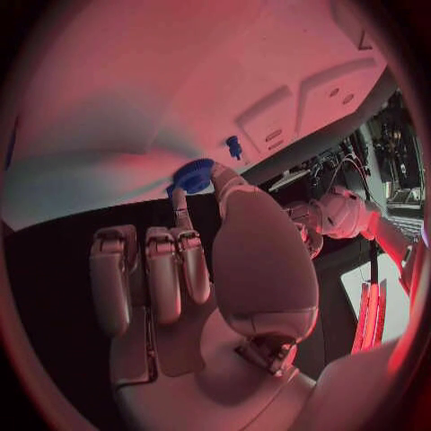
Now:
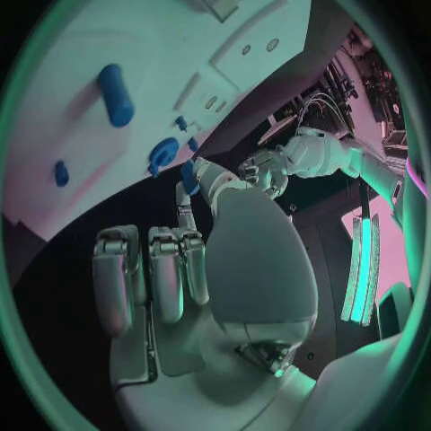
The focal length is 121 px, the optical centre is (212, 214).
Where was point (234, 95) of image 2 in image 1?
[291, 136]
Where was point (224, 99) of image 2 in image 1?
[283, 137]
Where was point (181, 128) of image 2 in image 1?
[233, 153]
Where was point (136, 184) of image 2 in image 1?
[145, 203]
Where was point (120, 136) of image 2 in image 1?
[146, 119]
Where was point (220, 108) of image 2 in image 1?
[274, 146]
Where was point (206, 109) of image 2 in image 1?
[265, 141]
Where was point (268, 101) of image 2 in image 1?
[302, 153]
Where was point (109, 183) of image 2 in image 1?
[108, 191]
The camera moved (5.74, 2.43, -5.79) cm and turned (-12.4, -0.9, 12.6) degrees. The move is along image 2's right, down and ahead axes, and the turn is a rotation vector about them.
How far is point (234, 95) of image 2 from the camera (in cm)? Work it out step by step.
In image 1: (291, 136)
Lens distortion: too large to triangulate
Depth by eye ≈ 18.3 cm
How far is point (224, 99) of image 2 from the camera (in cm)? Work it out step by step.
In image 1: (283, 137)
Lens distortion: too large to triangulate
Depth by eye ≈ 17.6 cm
